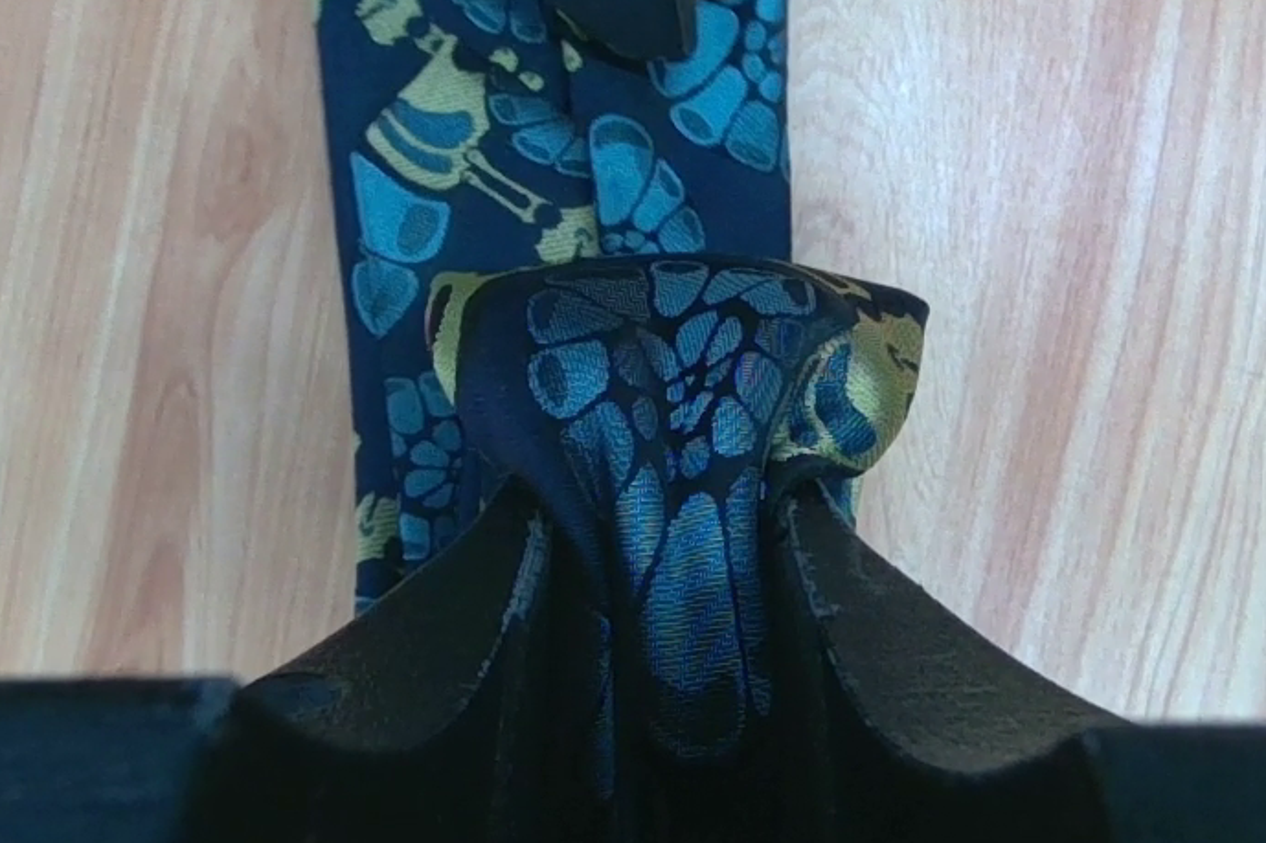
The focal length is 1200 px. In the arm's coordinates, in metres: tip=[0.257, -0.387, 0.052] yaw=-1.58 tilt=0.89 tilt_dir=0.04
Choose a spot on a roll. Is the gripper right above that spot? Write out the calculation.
Roll: at (689, 371)
Going straight down, the gripper lands at: (670, 473)
Gap right in the picture ≈ 0.003 m
Gap up in the picture ≈ 0.013 m
Picture right, in the arm's axes = (cos(yaw), sin(yaw)) = (cos(-1.58), sin(-1.58)) = (-0.009, -1.000)
Picture up, in the arm's axes = (-sin(yaw), cos(yaw)) = (1.000, -0.009)
Move = gap right * picture right + gap up * picture up = 0.003 * (-0.009, -1.000) + 0.013 * (1.000, -0.009) = (0.013, -0.003) m
New position = tip + move = (0.257, -0.387) + (0.013, -0.003) = (0.270, -0.390) m
Distance to move = sqrt(0.013^2 + (-0.003)^2) = 0.013 m
Lined up (within 0.02 m)? 0.013 < 0.02, so yes
